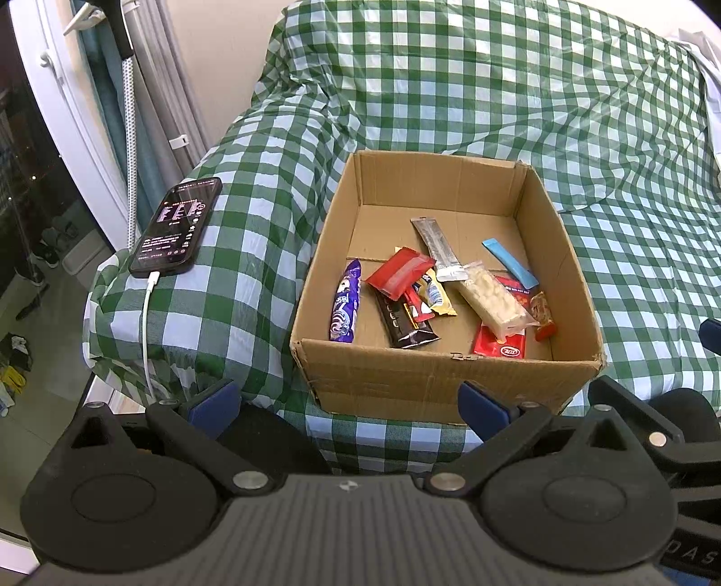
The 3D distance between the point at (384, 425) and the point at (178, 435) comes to 297 millimeters.
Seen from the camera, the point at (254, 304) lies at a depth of 318 millimeters.
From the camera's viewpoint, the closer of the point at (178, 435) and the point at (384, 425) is the point at (178, 435).
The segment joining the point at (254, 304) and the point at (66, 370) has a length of 938 millimeters.
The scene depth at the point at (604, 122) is 497 millimeters.
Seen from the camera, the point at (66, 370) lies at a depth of 755 millimeters.
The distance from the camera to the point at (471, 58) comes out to 530 millimeters.
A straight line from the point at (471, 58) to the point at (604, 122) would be 329 millimeters long.
